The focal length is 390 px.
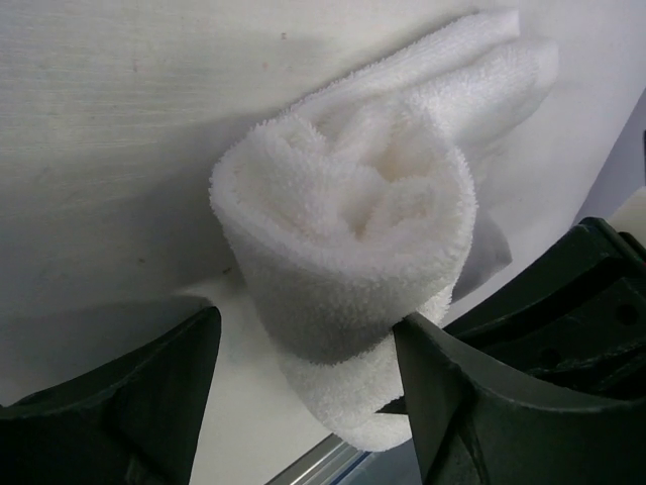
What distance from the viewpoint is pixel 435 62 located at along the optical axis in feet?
0.52

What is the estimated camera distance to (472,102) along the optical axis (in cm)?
17.5

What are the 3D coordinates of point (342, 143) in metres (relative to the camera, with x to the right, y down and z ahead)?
(0.004, -0.032, 0.125)

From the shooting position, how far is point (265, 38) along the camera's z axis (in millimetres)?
111

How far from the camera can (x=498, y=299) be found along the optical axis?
180 millimetres

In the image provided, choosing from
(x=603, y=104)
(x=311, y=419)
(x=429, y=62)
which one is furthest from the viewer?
(x=603, y=104)

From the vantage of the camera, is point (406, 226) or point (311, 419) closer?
point (406, 226)

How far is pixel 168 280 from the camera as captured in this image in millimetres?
127

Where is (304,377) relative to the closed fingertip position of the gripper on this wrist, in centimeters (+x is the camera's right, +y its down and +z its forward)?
(-0.2, 2.6, 0.3)

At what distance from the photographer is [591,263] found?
156 millimetres

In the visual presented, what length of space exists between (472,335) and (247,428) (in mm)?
126

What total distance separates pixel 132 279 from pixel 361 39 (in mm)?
109

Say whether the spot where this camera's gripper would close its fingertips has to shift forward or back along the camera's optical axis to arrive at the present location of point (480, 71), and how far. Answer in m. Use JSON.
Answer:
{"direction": "forward", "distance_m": 0.024}

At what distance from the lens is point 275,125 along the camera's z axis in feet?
0.38

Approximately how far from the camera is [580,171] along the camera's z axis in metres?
0.47

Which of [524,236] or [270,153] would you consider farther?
[524,236]

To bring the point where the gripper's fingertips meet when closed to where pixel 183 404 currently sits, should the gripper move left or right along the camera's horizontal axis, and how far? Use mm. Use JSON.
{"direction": "left", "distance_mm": 32}

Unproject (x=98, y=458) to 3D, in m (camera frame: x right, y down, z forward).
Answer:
(-0.040, 0.037, 0.068)

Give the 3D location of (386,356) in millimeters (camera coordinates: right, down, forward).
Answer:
(22, 43, 153)

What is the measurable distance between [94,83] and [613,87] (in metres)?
0.47

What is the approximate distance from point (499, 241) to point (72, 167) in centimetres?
35.1

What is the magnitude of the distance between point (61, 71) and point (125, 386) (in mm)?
67

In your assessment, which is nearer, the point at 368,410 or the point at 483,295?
the point at 368,410

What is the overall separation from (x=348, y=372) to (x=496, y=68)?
14.7 cm

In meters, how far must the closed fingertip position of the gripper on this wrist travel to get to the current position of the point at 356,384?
0.04

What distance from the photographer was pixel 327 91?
13.4 centimetres

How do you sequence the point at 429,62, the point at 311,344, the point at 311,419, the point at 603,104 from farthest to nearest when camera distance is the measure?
the point at 603,104, the point at 311,419, the point at 429,62, the point at 311,344
